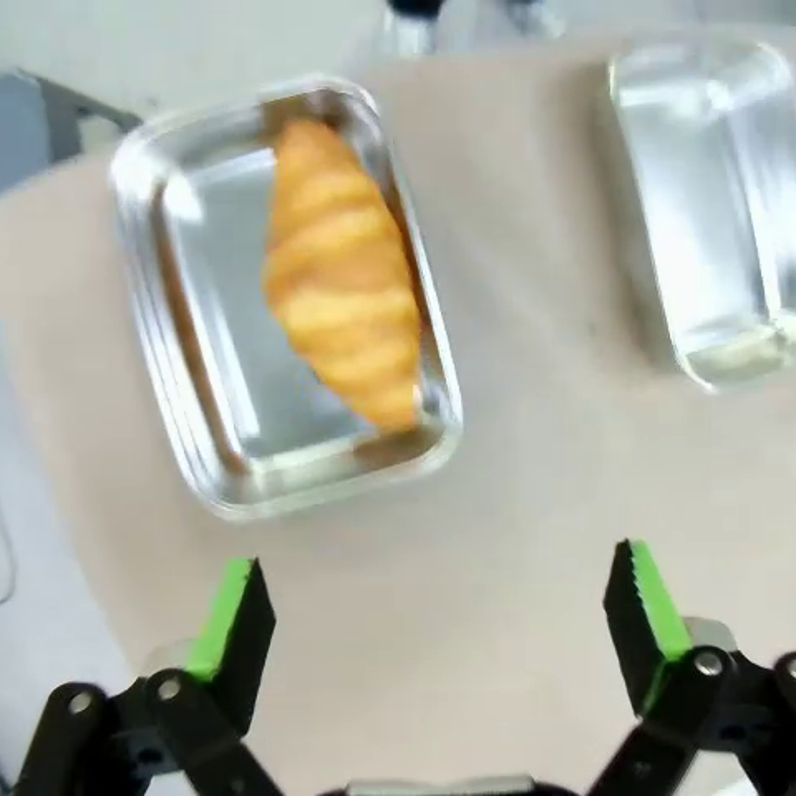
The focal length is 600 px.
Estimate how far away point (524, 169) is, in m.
0.302
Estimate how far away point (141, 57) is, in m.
1.068
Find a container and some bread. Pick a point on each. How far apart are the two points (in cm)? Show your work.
Container: pixel (219, 317), depth ~ 30.2 cm
Bread: pixel (342, 274), depth ~ 24.0 cm
Gap in the image plane ~ 7.0 cm
Depth gap = 30.2 - 24.0 = 6.2 cm
Total distance = sqrt(gap in the image plane**2 + depth gap**2) = sqrt(7.0**2 + 6.2**2) = 9.4 cm
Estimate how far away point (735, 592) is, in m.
0.359
